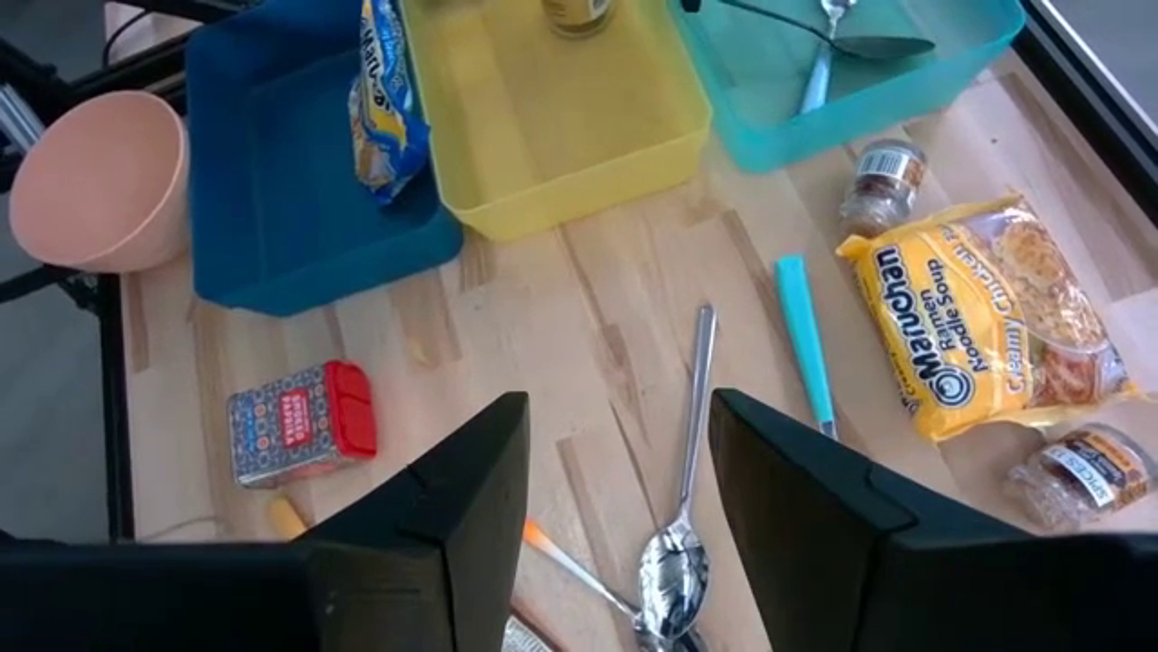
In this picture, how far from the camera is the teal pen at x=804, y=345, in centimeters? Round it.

Roughly 37 cm from the viewpoint.

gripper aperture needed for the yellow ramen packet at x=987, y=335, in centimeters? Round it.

Approximately 11 cm.

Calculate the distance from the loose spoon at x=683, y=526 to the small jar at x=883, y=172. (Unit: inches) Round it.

About 10 in apart.

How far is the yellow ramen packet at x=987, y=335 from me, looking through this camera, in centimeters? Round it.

33 cm from the camera.

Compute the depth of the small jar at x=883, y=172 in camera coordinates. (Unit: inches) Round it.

The depth is 15 in.

